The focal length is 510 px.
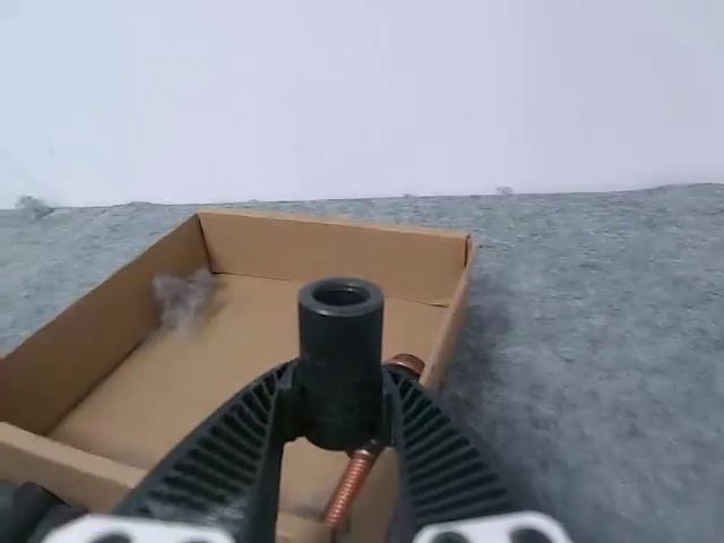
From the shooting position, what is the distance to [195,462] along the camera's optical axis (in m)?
0.087

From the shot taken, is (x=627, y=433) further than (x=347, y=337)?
Yes

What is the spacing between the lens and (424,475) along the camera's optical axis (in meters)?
0.088

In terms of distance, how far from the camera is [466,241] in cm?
23.6

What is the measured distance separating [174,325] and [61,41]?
0.830 feet

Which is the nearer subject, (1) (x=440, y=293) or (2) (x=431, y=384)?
(2) (x=431, y=384)

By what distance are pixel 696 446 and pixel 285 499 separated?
143 millimetres

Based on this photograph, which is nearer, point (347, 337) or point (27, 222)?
point (347, 337)

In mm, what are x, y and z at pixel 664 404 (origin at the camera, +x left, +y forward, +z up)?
(-110, 192, -50)

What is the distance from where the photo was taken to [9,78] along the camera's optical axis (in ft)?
1.293

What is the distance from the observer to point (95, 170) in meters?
0.428

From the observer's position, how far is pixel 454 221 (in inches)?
13.40

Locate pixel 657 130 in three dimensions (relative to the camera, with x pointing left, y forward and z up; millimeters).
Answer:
(-175, 313, 87)

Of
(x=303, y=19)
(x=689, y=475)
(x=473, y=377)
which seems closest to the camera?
(x=689, y=475)

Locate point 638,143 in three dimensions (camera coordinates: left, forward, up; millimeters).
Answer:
(-166, 320, 81)

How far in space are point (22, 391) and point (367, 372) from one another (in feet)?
0.549

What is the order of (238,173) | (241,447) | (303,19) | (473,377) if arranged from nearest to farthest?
(241,447), (473,377), (303,19), (238,173)

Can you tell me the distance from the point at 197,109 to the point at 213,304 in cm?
17.2

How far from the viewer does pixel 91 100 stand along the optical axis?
39.0 centimetres

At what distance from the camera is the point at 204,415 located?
216mm

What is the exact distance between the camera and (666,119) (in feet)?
1.008

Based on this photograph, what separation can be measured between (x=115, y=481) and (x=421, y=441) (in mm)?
96

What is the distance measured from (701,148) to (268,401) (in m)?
0.322
